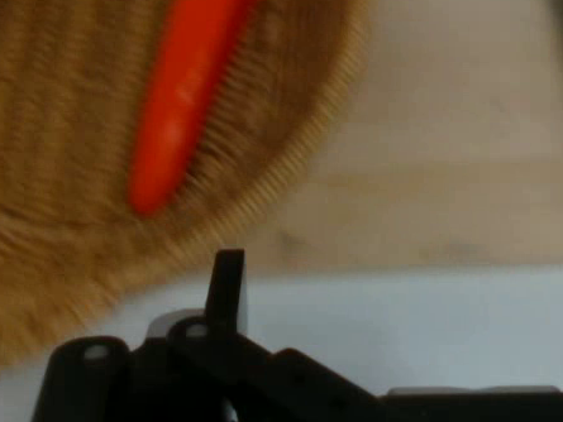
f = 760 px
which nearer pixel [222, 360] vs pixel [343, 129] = pixel [222, 360]
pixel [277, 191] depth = 31 cm
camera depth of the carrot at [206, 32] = 33 cm
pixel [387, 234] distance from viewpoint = 33 cm
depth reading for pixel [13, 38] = 37 cm
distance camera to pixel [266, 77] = 35 cm
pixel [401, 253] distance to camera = 33 cm
